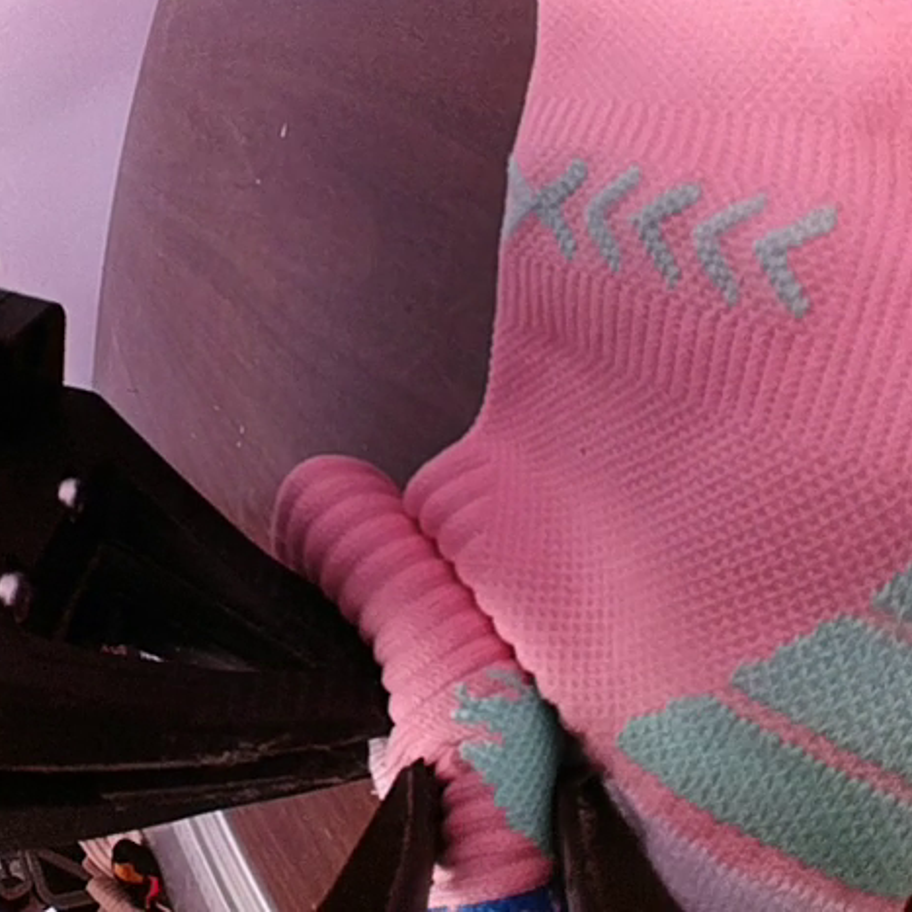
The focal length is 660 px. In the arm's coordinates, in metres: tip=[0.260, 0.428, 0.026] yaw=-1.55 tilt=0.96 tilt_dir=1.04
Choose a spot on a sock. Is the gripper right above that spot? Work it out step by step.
Sock: at (762, 502)
Where the gripper would land: (513, 787)
Gap right in the image: about 0.039 m
Gap up in the image: about 0.047 m
Image right, in the arm's axes = (cos(yaw), sin(yaw)) = (cos(-1.55), sin(-1.55)) = (0.021, -1.000)
Image up, in the arm's axes = (-sin(yaw), cos(yaw)) = (1.000, 0.021)
Move = gap right * image right + gap up * image up = 0.039 * (0.021, -1.000) + 0.047 * (1.000, 0.021) = (0.048, -0.038) m
New position = tip + move = (0.260, 0.428) + (0.048, -0.038) = (0.308, 0.390) m
Distance to move = sqrt(0.048^2 + (-0.038)^2) = 0.061 m
Lined up (within 0.02 m)? 0.061 >= 0.02, so no
